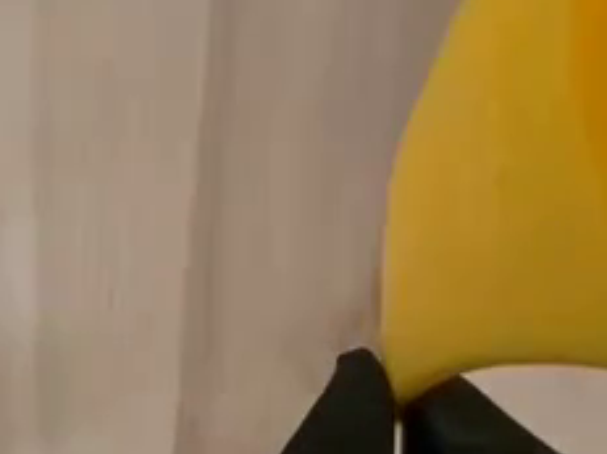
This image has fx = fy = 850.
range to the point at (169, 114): 0.168 metres
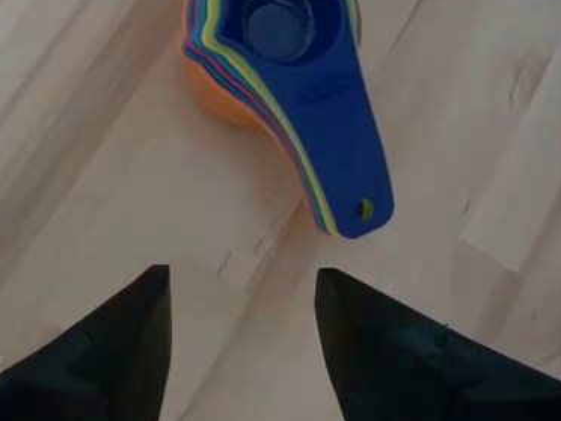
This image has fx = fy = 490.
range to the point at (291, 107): 0.206 metres
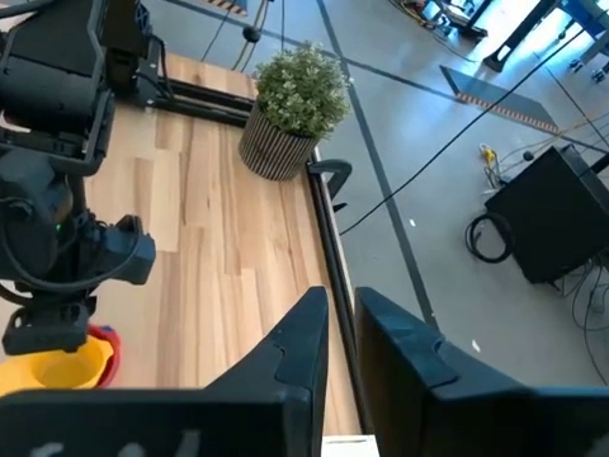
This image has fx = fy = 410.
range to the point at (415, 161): 2.847 metres
